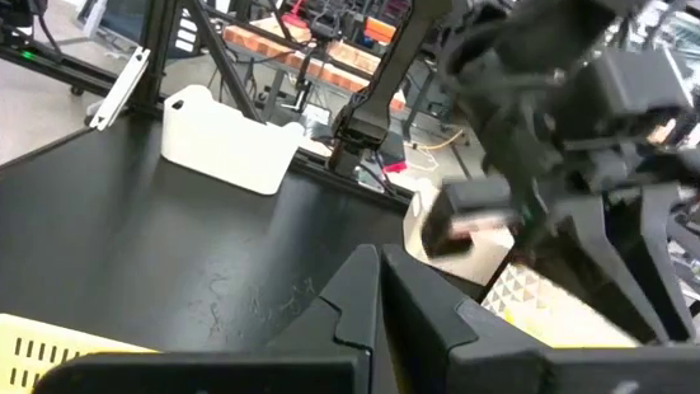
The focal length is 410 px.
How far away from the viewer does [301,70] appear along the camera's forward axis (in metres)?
1.677

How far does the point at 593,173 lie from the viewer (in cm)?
21.3

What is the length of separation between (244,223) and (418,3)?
0.364 m

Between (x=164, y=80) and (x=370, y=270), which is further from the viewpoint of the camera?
(x=164, y=80)

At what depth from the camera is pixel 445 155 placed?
381.7 centimetres

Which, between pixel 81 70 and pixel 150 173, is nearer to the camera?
pixel 150 173

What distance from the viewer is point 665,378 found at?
1.42 inches

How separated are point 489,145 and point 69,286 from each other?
35.7cm

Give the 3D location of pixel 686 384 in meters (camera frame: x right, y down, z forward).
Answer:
(0.030, 0.017, 0.036)

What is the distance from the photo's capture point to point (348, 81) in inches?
62.26

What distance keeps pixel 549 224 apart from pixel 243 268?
343 millimetres

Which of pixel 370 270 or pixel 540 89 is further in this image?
pixel 540 89

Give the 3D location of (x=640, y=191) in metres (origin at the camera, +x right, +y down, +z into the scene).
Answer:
(0.154, -0.003, 0.219)

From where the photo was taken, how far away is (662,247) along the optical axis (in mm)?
203

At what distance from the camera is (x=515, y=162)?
23.1 cm

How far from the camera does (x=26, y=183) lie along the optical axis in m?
0.441

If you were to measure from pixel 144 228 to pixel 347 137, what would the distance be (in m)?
0.363

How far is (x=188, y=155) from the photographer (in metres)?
0.582

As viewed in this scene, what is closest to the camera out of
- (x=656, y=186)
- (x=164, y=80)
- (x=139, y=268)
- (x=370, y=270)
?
(x=370, y=270)

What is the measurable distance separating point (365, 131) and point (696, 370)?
0.657 m

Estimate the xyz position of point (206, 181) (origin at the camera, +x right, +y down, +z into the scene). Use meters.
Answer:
(-0.202, -0.022, 0.586)

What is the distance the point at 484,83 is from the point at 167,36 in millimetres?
556

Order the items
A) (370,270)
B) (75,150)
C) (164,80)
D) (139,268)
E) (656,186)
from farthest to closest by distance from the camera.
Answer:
(164,80) > (75,150) > (139,268) > (656,186) > (370,270)
